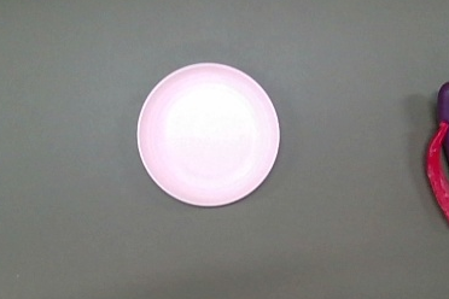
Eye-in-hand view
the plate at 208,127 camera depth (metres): 0.666
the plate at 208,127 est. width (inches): 7.7
